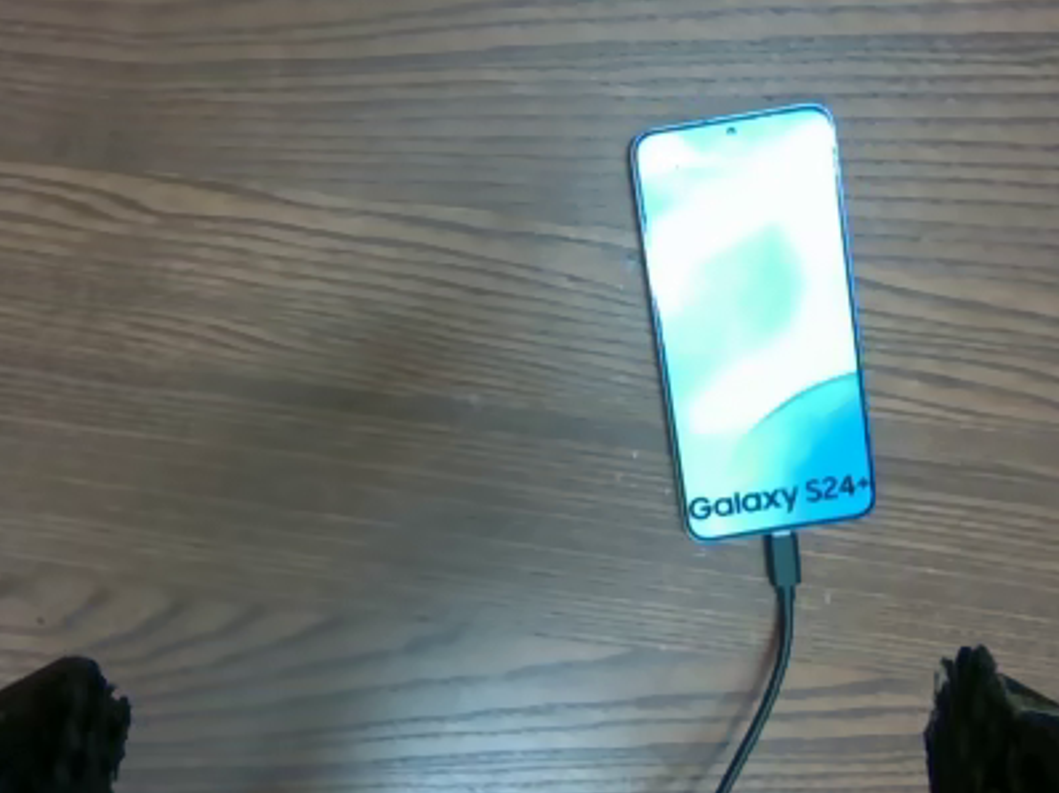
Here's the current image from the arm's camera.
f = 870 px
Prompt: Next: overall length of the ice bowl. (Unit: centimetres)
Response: I can't answer that: there isn't an ice bowl in the photo.

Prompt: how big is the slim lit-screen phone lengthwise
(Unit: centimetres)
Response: 15.5 centimeters

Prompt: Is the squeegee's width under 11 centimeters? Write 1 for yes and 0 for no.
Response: I don't see the squeegee anywhere in the frame.

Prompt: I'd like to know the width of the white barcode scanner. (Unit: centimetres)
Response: I can't answer that: there isn't a white barcode scanner in the photo.

